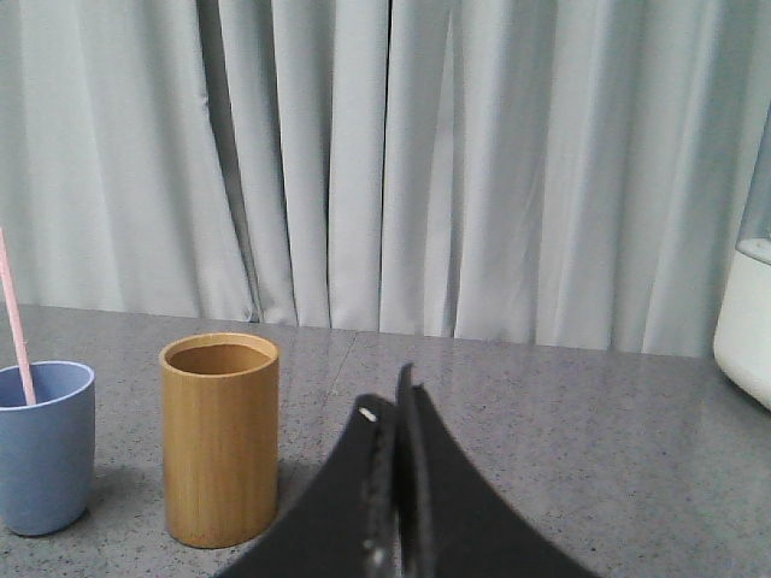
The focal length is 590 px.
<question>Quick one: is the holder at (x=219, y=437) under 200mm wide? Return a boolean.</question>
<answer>True</answer>
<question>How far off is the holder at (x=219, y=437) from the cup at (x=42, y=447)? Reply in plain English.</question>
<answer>Roughly 117mm in a straight line.</answer>
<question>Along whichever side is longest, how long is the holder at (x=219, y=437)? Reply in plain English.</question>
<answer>Roughly 151mm.</answer>
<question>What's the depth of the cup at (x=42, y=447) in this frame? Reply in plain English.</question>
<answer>Maybe 397mm.</answer>
